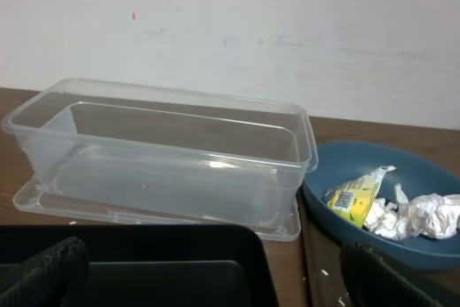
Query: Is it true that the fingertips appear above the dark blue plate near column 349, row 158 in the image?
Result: No.
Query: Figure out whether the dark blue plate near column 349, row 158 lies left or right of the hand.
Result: Right.
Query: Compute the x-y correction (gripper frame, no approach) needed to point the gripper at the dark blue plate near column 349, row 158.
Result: 197 millimeters right; 121 millimeters down.
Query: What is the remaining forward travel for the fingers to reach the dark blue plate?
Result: 303 millimeters.
